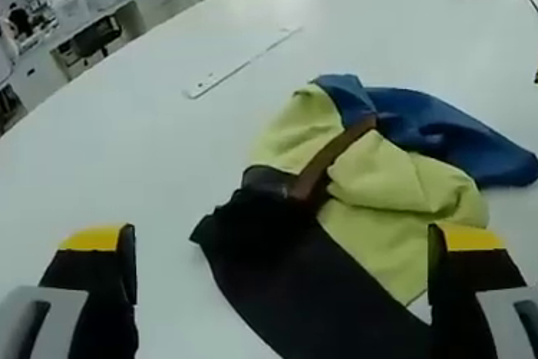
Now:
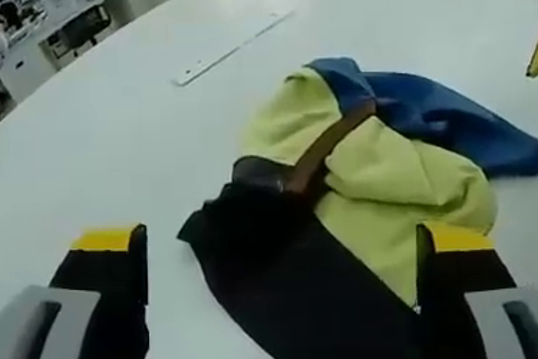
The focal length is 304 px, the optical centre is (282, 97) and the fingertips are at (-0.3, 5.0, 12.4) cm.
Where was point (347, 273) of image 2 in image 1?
[346, 274]
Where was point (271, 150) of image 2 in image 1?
[278, 159]
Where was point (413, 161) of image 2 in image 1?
[409, 172]
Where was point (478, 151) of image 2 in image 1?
[471, 162]
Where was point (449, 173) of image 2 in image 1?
[443, 182]
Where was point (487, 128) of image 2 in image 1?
[481, 141]
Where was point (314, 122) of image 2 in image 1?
[318, 135]
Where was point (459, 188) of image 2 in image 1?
[452, 197]
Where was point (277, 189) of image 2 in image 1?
[282, 195]
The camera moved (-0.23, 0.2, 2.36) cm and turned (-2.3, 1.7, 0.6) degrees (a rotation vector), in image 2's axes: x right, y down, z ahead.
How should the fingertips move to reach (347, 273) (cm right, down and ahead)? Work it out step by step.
In image 1: (346, 274)
Lens distortion: too large to triangulate
Depth ≈ 20.3 cm
Right of the camera ≈ 5.1 cm
Down from the camera ≈ 13.6 cm
Offset = (right, down, depth) − fingertips = (5.1, 13.6, 20.3) − (-0.3, 5.0, 12.4) = (5.4, 8.6, 7.9) cm
If I closed now, would that point be between the fingertips? no
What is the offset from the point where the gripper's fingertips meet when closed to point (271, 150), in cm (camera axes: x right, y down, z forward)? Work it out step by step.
In image 1: (278, 159)
Lens distortion: small
With the camera's turn undone = (278, 159) rotated by (2.3, -1.7, -0.6) degrees = (270, 147)
Parallax in y = 147 − 150 = -3 px, too small to triangulate
Depth ≈ 27.2 cm
Right of the camera = (x − centre x) × depth / focal length = (271 − 282) × 27.2 / 304 = -1.0 cm
Down from the camera = (y − centre y) × depth / focal length = (150 − 97) × 27.2 / 304 = 4.7 cm
Offset = (right, down, depth) − fingertips = (-1.0, 4.7, 27.2) − (-0.3, 5.0, 12.4) = (-0.7, -0.3, 14.8) cm
If I closed now, would that point be between the fingertips? no
